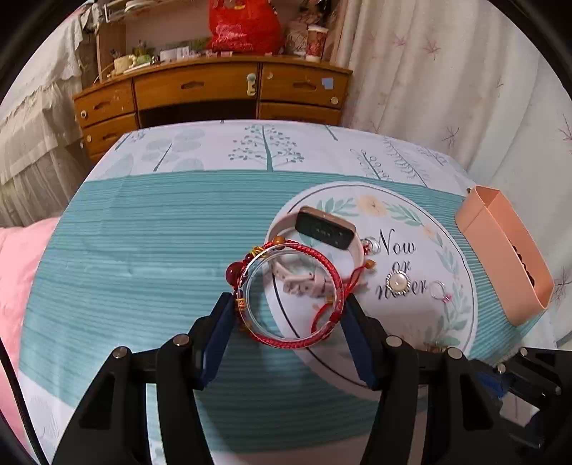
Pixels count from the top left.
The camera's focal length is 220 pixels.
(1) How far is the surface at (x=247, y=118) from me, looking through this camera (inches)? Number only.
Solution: 30.4
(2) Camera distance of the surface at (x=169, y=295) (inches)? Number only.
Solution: 4.9
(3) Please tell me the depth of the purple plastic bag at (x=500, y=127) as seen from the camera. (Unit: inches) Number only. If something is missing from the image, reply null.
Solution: null
